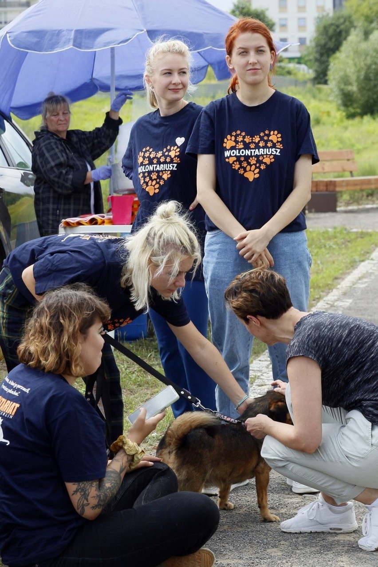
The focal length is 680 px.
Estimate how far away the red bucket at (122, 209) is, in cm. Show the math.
Edge pixels: (122, 194), (122, 225)
Actual size ≈ 24.3 cm
Apparent size = 225 - 194 = 31 px
Depth = focal length × actual size / apparent size = 680 × 24.3 / 31 = 533.0 cm
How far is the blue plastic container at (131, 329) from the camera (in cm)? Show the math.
Edge pixels: (115, 338), (148, 318)
Actual size ≈ 34.6 cm
Apparent size = √((148 - 115)² + (338 - 318)²) = 39 px
Depth = focal length × actual size / apparent size = 680 × 34.6 / 39 = 603.3 cm
